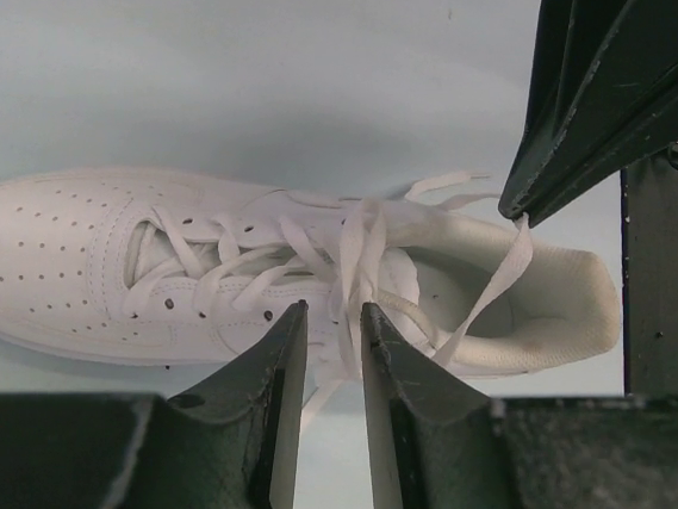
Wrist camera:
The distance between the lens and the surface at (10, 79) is 0.242 m.
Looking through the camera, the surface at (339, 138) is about 0.297 m away.
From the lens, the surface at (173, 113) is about 0.266 m away.
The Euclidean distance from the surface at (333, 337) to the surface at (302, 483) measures 0.123 m.
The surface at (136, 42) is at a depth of 0.268 m.
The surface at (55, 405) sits 0.034 m from the camera.
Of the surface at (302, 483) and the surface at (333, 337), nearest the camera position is the surface at (333, 337).
